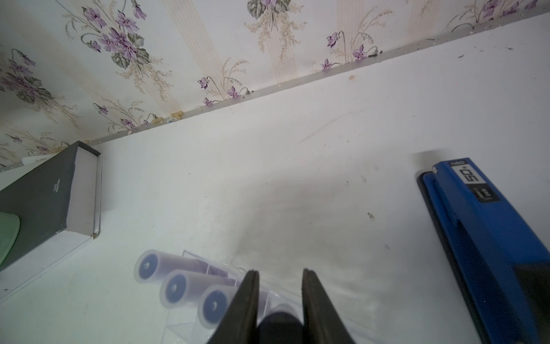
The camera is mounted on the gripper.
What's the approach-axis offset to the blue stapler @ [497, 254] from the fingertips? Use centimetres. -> 2.6
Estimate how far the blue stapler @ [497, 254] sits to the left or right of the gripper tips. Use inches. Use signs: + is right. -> 5.5
